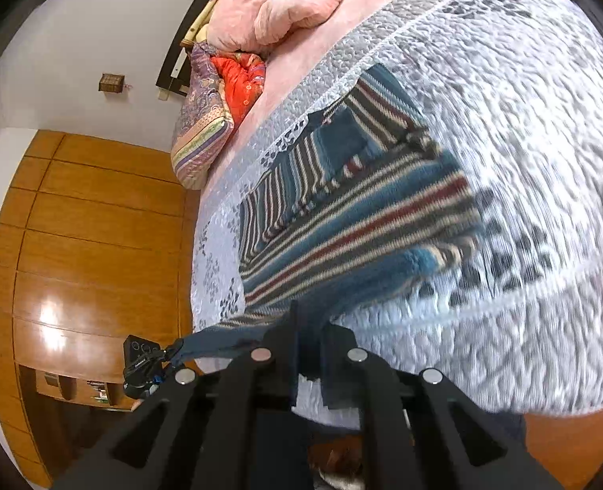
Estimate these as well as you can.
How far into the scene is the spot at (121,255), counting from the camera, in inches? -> 67.3 inches.
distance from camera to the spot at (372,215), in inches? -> 12.6 inches.
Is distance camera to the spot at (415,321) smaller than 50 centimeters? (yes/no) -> Yes.
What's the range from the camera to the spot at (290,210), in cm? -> 46.6 centimeters.
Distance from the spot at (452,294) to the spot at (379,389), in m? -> 0.210 meters.
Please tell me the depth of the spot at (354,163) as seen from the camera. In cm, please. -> 35.3 centimeters.
